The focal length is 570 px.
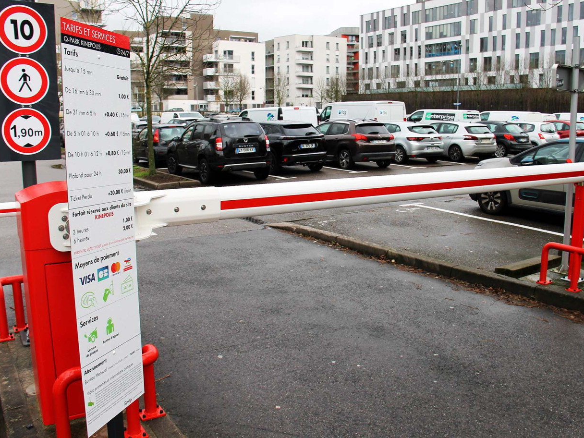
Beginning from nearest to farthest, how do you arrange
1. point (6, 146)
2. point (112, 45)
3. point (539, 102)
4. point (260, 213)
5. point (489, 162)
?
point (112, 45), point (260, 213), point (6, 146), point (489, 162), point (539, 102)

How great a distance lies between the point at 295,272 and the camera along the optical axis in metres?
6.83

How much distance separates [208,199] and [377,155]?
16805 millimetres

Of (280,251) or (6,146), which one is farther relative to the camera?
(280,251)

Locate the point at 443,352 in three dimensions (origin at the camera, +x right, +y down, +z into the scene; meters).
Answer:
(1.18, 1.05, 4.47)

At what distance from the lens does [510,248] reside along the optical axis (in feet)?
26.7

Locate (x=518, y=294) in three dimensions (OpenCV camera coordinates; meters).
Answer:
(2.34, 0.78, 5.92)

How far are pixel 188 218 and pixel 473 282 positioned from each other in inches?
176

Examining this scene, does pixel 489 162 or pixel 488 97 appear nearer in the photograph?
pixel 489 162

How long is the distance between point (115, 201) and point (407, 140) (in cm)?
2012

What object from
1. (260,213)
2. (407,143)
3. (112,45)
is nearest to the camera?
(112,45)

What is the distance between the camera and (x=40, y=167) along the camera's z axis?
2283 centimetres

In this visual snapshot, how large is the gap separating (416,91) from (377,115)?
3479 cm

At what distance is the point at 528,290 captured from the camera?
229 inches

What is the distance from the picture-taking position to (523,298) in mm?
5829

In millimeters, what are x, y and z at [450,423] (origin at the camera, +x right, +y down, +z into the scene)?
(949, 1229, 3424)

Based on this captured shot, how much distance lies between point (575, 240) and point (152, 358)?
14.8 feet

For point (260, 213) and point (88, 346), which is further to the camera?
point (260, 213)

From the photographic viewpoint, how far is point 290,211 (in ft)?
10.2

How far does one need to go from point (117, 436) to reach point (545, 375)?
9.94ft

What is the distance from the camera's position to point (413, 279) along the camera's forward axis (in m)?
6.52

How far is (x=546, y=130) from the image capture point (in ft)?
90.8

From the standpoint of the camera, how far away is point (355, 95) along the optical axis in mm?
73289
